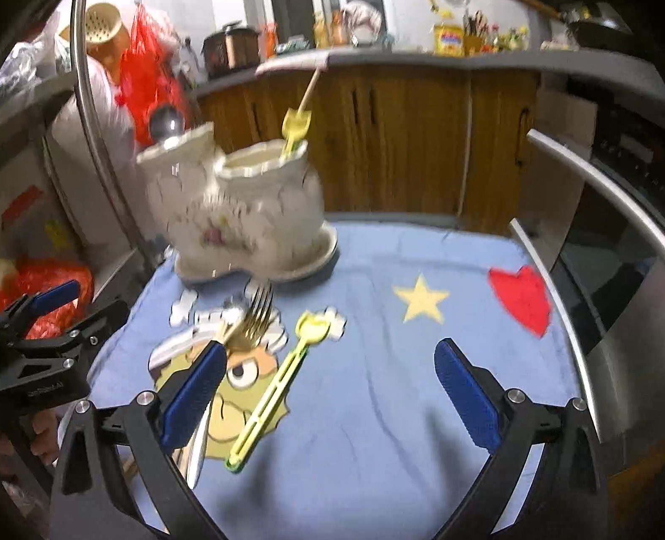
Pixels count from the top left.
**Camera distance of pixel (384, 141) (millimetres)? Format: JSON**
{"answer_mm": 900}

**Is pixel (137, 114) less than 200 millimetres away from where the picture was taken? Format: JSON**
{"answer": false}

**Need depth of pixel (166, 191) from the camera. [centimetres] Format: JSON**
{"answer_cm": 17.9}

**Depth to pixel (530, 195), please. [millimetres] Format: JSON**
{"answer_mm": 434}

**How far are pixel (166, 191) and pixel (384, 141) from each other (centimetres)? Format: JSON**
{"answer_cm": 90.6}

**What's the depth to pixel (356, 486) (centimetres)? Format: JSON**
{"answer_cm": 11.1}

